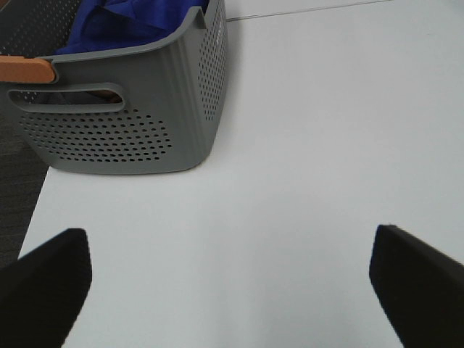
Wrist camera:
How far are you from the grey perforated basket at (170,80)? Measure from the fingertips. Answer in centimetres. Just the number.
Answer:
25.7
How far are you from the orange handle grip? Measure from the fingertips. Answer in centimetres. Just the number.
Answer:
29.9
